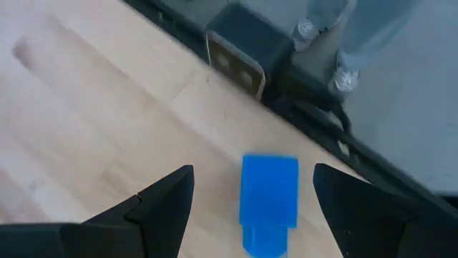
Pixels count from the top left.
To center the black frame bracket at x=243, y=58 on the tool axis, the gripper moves 0.1 inches to the left and 1.9 inches up.
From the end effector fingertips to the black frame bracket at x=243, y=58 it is 2.4 inches.
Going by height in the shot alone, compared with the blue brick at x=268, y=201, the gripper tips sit higher.
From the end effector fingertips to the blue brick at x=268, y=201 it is 1.1 inches.
